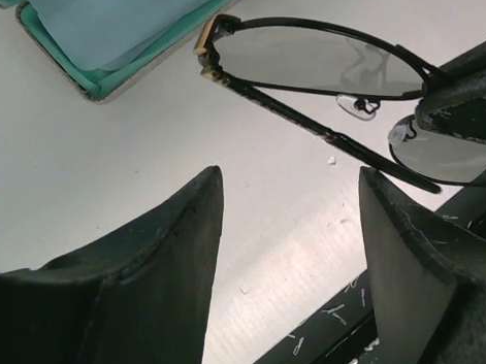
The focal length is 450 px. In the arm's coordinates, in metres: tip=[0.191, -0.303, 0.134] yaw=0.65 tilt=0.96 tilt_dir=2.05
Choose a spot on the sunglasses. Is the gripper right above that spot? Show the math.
Sunglasses: pixel (310, 60)
Going straight down, the gripper lands at: (244, 164)
Error right in the image ≈ -0.002 m
Error up in the image ≈ 0.033 m
Image right, in the arm's axes = (cos(yaw), sin(yaw)) = (cos(0.65), sin(0.65)) = (0.796, 0.605)
Image up, in the arm's axes = (-sin(yaw), cos(yaw)) = (-0.605, 0.796)
Move = error right · image right + error up · image up = -0.002 · (0.796, 0.605) + 0.033 · (-0.605, 0.796) = (-0.022, 0.025) m
Goal = tip + move = (0.191, -0.303) + (-0.022, 0.025) = (0.169, -0.278) m
Length of the move = √((-0.022)² + 0.025²) = 0.033 m
Lined up (within 0.02 m)? 0.033 ≥ 0.02, so no
